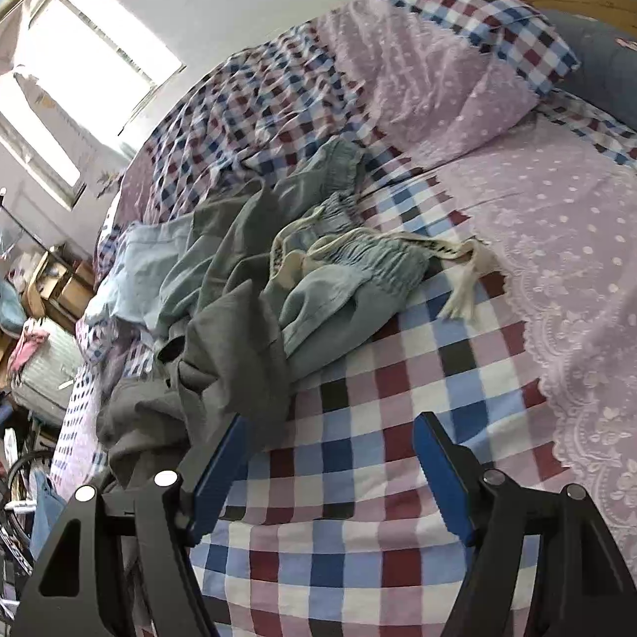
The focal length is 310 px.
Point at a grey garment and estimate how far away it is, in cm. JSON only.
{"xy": [332, 296], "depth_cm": 23.2}
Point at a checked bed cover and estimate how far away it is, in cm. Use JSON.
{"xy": [329, 539], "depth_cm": 16.4}
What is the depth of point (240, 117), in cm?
53.9
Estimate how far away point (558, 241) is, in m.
0.194
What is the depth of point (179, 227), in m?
0.551
